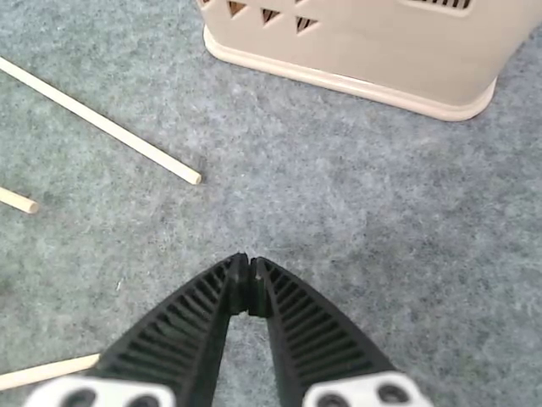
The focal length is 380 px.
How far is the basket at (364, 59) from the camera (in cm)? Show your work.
True size ≈ 12.8 cm
Edge pixels: (222, 60), (507, 60)
Size in pixels = 507 - 222 = 285 px
Depth = focal length · true size / size in pixels = 380 · 12.8 / 285 = 17.1 cm
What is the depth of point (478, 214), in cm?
16.0
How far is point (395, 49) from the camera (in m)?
0.153
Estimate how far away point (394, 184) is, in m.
0.168
